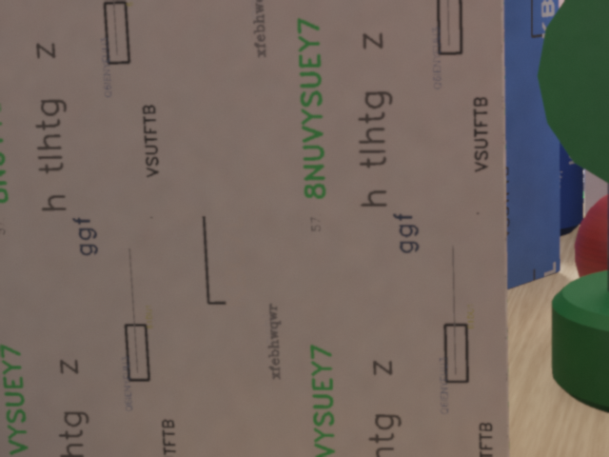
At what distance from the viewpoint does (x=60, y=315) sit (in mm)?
419

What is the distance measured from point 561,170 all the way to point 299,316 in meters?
0.41

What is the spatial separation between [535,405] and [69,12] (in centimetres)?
22.5

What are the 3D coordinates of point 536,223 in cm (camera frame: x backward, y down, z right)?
(-69.9, -0.3, 11.2)

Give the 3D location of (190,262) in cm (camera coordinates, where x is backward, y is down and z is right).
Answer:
(-41.0, 1.0, -3.2)

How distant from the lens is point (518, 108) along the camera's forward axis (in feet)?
2.23

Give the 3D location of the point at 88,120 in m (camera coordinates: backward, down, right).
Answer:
(-0.406, -0.030, -0.061)

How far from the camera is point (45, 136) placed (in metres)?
0.41

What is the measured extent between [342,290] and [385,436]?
0.04 m

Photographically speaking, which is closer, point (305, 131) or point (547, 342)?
point (305, 131)

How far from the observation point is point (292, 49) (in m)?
0.39

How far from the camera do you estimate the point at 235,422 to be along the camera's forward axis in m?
0.42

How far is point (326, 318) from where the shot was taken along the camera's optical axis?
1.338 feet

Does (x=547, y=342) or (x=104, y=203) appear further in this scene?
(x=547, y=342)

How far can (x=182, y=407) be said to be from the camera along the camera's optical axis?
419 millimetres

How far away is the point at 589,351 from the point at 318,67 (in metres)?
0.17

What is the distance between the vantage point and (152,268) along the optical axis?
412 millimetres

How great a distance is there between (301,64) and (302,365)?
0.279 ft

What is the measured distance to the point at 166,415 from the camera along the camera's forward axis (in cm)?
42.1

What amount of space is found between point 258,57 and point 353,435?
0.11 m

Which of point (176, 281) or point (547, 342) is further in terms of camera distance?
point (547, 342)
